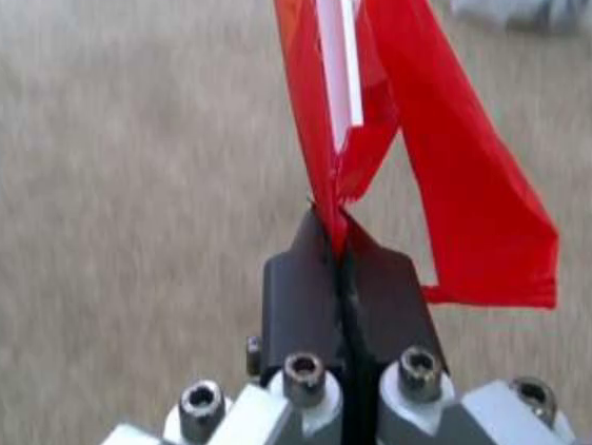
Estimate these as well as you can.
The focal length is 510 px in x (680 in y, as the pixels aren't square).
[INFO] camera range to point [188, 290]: 10.2 in
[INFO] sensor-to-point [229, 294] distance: 10.2 in
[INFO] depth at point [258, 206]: 11.9 in
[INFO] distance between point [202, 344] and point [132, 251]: 2.4 in
